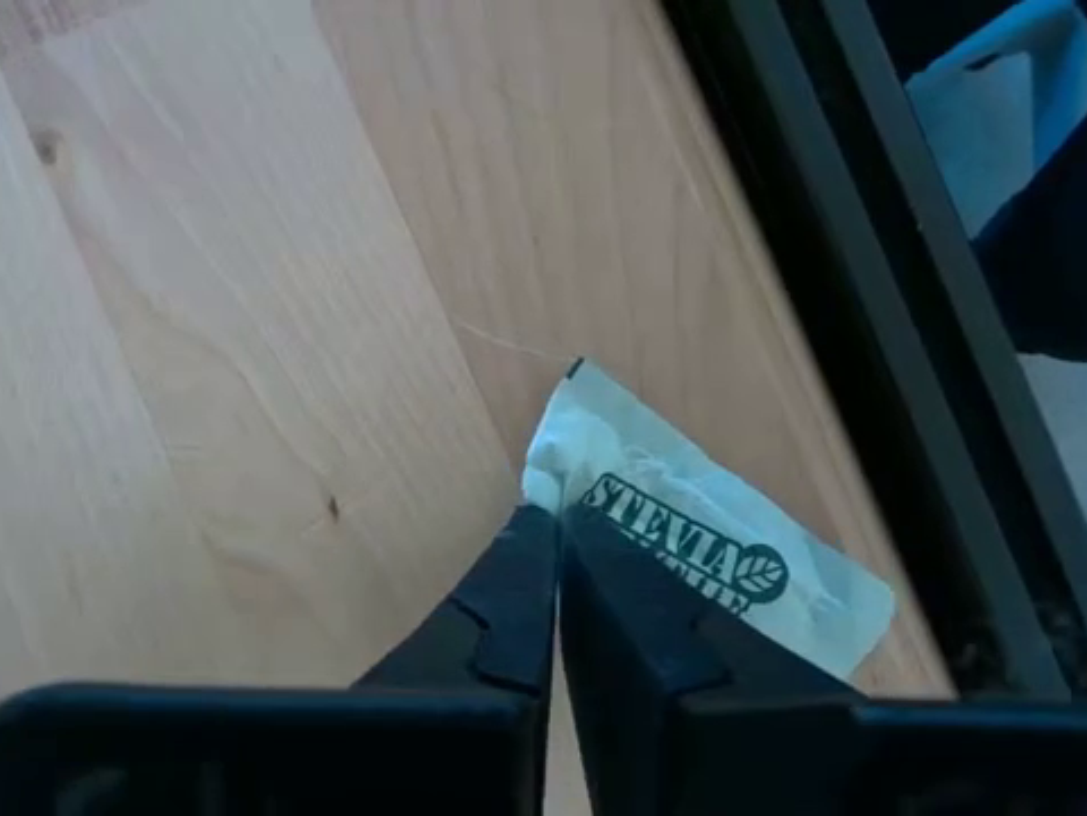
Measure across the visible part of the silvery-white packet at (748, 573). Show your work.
Real size ≈ 5.3 cm
Edges: (544, 420), (860, 658)
Size in pixels = √((860 − 544)² + (658 − 420)²) = 396 px
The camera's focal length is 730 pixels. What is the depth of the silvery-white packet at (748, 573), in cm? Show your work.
Distance from the camera = focal length × real size ÷ size in pixels = 730 × 5.3 ÷ 396 = 9.8 cm
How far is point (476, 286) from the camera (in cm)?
10.1
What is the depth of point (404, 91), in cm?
10.0
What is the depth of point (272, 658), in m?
0.101
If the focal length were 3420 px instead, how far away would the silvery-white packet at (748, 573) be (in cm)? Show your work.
Distance from the camera = focal length × real size ÷ size in pixels = 3420 × 5.3 ÷ 396 = 45.8 cm
